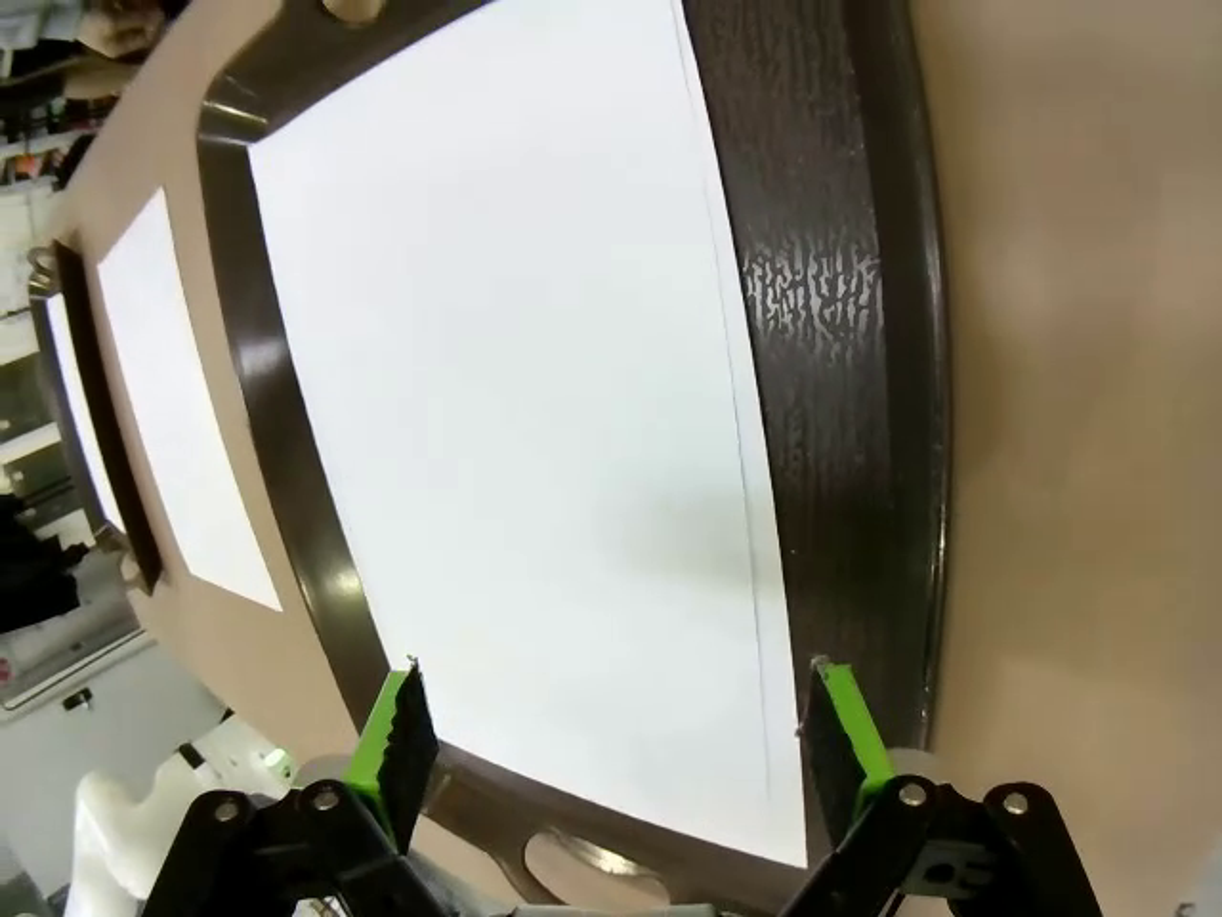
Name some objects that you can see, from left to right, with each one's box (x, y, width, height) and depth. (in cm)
1. dark brown tray: [31, 243, 133, 349], 48.7 cm
2. white paper sheet: [46, 294, 80, 239], 65.6 cm
3. white paper sheet: [99, 189, 182, 422], 40.7 cm
4. dark brown tray: [199, 0, 750, 911], 13.0 cm
5. white paper sheet: [252, 0, 554, 865], 19.5 cm

